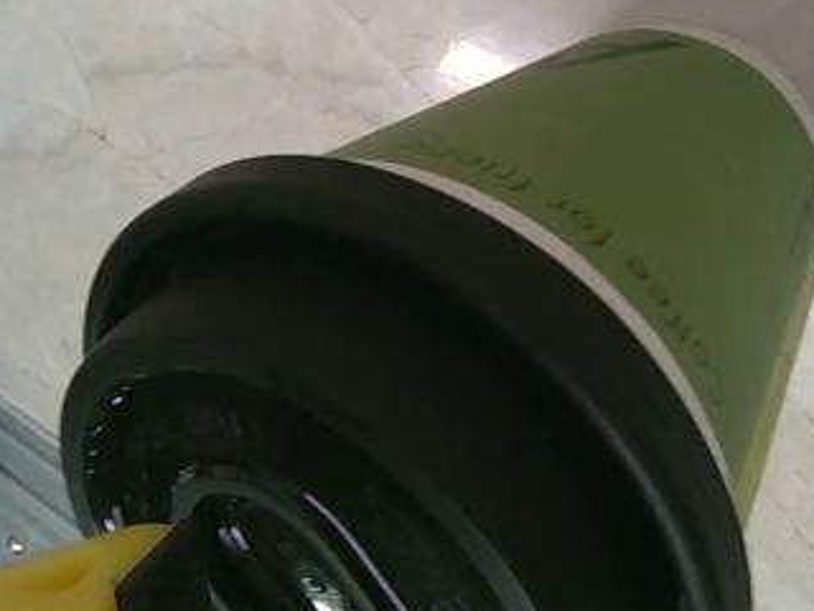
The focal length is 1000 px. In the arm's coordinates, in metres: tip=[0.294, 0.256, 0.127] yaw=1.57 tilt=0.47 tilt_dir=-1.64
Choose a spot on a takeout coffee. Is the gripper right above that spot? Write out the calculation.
Takeout coffee: pixel (647, 169)
Going straight down, the gripper lands at: (525, 574)
Gap right in the picture ≈ -0.007 m, after correcting for the viewing angle (in raw pixels, the point is right of the landing spot)
Gap up in the picture ≈ 0.021 m
Picture right, in the arm's axes = (cos(yaw), sin(yaw)) = (cos(1.57), sin(1.57)) = (0.001, 1.000)
Picture up, in the arm's axes = (-sin(yaw), cos(yaw)) = (-1.000, 0.001)
Move = gap right × picture right + gap up × picture up = -0.007 × (0.001, 1.000) + 0.021 × (-1.000, 0.001) = (-0.021, -0.007) m
Goal = tip + move = (0.294, 0.256) + (-0.021, -0.007) = (0.273, 0.249) m
Length of the move = √((-0.021)² + (-0.007)²) = 0.022 m
Lined up (within 0.02 m)? 0.022 ≥ 0.02, so no
